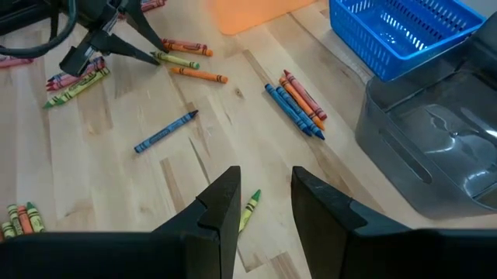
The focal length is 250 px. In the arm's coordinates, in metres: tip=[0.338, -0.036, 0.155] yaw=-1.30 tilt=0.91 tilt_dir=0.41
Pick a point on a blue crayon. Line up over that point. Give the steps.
Blue crayon: at (180, 122)
Spot straight below the gripper: (286, 239)
Gap right in the image ~ -0.123 m
Gap up in the image ~ 0.140 m
Image right, in the arm's axes = (cos(yaw), sin(yaw)) = (cos(-1.30), sin(-1.30)) = (0.267, -0.964)
Image up, in the arm's axes = (-sin(yaw), cos(yaw)) = (0.964, 0.267)
Move = gap right * image right + gap up * image up = -0.123 * (0.267, -0.964) + 0.140 * (0.964, 0.267) = (0.102, 0.156) m
New position = tip + move = (0.338, -0.036) + (0.102, 0.156) = (0.440, 0.120) m
Distance to move = sqrt(0.102**2 + 0.156**2) = 0.186 m
Lined up before moving (within 0.02 m)? 0.186 >= 0.02, so no
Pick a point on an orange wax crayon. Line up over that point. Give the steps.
Orange wax crayon: at (283, 81)
Spot straight below the gripper: (286, 239)
Gap right in the image ~ 0.010 m
Gap up in the image ~ 0.192 m
Image right, in the arm's axes = (cos(yaw), sin(yaw)) = (cos(-1.30), sin(-1.30)) = (0.267, -0.964)
Image up, in the arm's axes = (-sin(yaw), cos(yaw)) = (0.964, 0.267)
Move = gap right * image right + gap up * image up = 0.010 * (0.267, -0.964) + 0.192 * (0.964, 0.267) = (0.188, 0.042) m
New position = tip + move = (0.338, -0.036) + (0.188, 0.042) = (0.526, 0.006) m
Distance to move = sqrt(0.188**2 + 0.042**2) = 0.193 m
Lined up before moving (within 0.02 m)? 0.193 >= 0.02, so no
